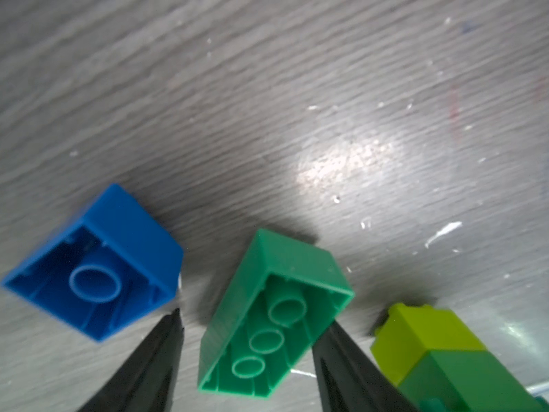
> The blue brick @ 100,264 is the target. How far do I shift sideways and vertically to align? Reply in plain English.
Shift it 3.7 centimetres left and 4.7 centimetres up.
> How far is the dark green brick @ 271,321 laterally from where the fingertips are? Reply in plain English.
It's 1.0 centimetres right.
